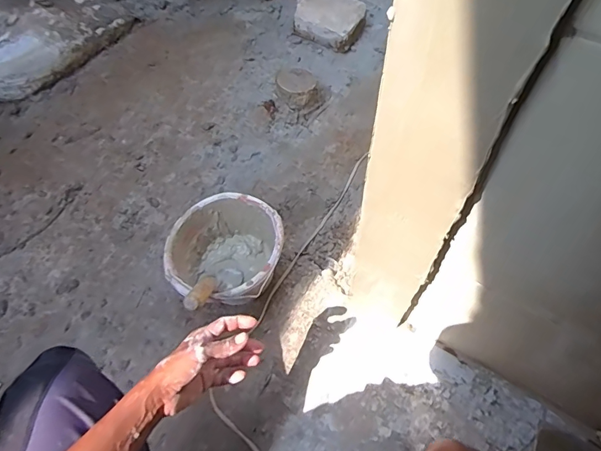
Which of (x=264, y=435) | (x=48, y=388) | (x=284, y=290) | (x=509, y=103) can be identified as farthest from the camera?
(x=284, y=290)

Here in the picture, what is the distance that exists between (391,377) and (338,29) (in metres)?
1.053

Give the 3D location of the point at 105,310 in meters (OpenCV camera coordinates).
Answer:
(-0.429, 0.182, 1.003)

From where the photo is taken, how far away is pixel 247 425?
0.821 metres

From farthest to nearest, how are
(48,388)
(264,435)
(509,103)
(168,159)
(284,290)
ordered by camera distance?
(168,159) → (284,290) → (264,435) → (48,388) → (509,103)

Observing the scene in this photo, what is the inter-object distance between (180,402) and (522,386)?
0.613 meters

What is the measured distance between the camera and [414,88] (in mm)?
357

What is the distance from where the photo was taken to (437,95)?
0.350 meters

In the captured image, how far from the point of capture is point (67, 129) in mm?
1252

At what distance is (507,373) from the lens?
0.804 m

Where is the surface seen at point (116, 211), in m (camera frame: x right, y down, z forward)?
(-0.466, -0.041, 1.126)

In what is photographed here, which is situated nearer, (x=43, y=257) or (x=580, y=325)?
(x=580, y=325)

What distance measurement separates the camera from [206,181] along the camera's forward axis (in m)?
1.153

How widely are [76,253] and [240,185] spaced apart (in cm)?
41.8

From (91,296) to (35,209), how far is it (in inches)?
12.04

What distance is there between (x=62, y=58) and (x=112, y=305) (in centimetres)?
79.7

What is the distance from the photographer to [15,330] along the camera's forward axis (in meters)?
0.998

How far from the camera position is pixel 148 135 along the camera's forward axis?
4.065 ft

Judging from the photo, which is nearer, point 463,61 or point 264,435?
point 463,61

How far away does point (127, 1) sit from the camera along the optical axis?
58.21 inches

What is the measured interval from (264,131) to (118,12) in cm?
66.1

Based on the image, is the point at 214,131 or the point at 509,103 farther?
the point at 214,131

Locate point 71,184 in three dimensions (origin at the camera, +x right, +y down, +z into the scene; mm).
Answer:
(-596, -114, 1156)
